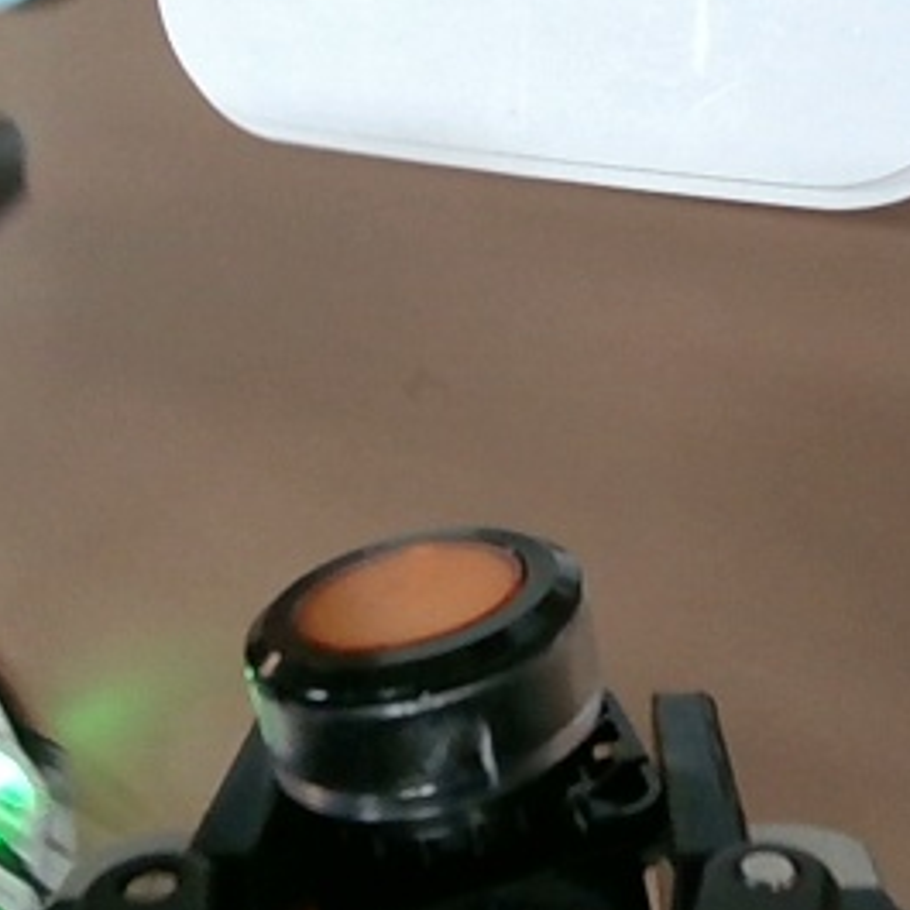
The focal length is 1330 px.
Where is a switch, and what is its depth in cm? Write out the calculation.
Location: (420, 654)
Endpoints: (257, 719), (597, 651)
Size in the image = sqrt((597 - 257)^2 + (719 - 651)^2) = 347 px
Real size: about 3.4 cm
Distance = focal length * real size / size in the image = 1330 * 3.4 / 347 = 13.0 cm
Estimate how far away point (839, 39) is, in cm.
37.5
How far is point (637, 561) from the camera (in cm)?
62.0
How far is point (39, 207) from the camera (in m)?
0.792
